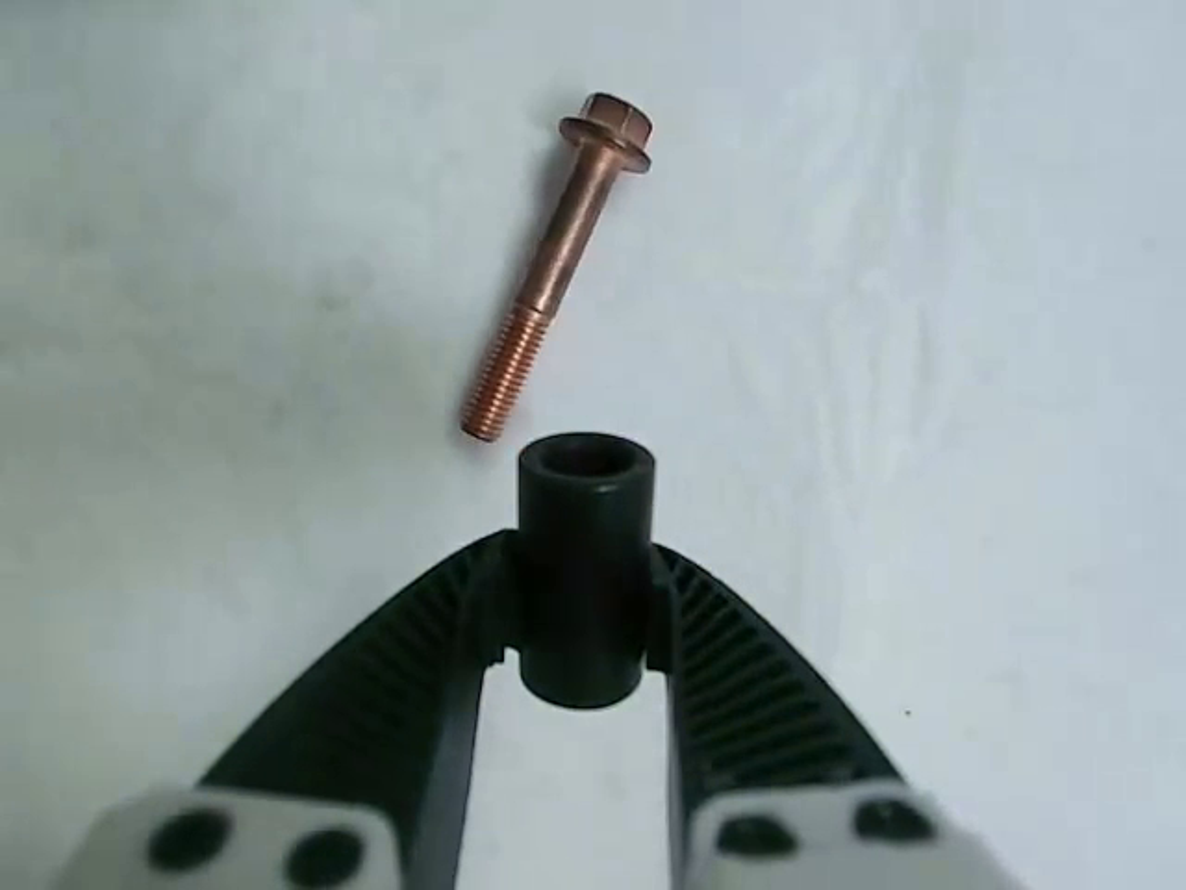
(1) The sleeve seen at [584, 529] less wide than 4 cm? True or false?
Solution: true
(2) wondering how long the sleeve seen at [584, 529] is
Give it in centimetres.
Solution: 4.2 cm
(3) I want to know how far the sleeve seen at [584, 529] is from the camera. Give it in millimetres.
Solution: 116 mm
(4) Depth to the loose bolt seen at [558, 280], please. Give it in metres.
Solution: 0.177 m
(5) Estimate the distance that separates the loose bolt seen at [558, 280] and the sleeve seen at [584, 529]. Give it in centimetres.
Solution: 7.7 cm
